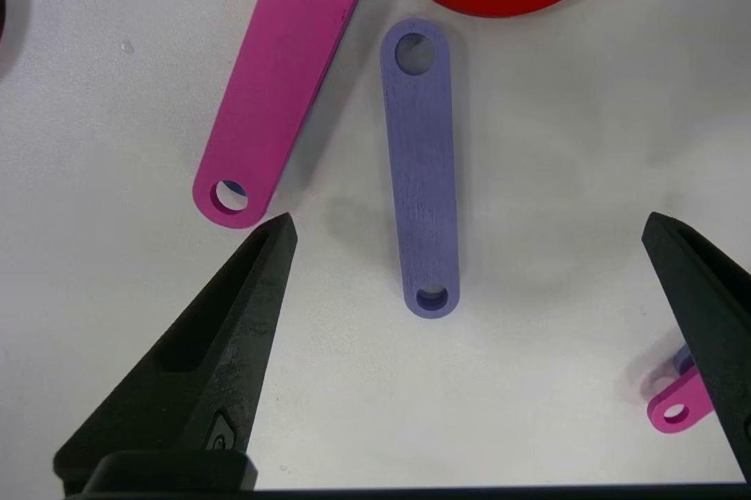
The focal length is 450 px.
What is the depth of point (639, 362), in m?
0.167
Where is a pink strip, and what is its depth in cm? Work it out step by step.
Pixel: (296, 28)
Edges: (227, 86), (304, 119)
Span in the image = √((304 − 227)² + (119 − 86)²) = 84 px
Actual span ≈ 2.0 cm
Depth = focal length × actual span / span in the image = 450 × 2.0 / 84 = 10.7 cm
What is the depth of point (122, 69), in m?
0.117
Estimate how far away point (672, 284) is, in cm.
11.1
